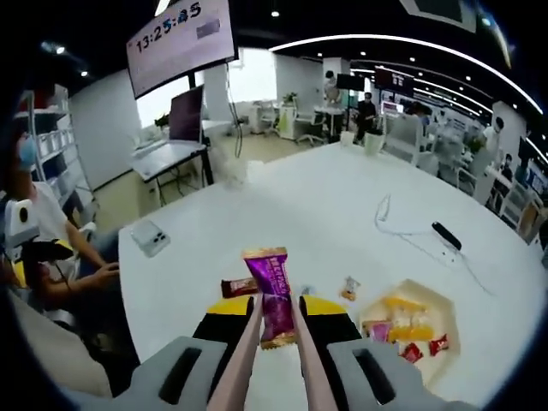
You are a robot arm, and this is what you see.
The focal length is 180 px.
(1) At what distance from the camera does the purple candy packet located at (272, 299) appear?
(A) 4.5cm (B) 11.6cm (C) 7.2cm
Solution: (B)
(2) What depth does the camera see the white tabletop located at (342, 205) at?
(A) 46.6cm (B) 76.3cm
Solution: (A)
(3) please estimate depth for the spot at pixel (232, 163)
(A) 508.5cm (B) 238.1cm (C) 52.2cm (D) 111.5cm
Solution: (C)
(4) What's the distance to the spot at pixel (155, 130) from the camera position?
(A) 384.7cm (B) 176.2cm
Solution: (B)
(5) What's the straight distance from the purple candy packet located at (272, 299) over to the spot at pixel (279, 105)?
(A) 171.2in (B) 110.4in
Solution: (A)
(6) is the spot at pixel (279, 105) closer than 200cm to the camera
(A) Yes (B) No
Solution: (B)
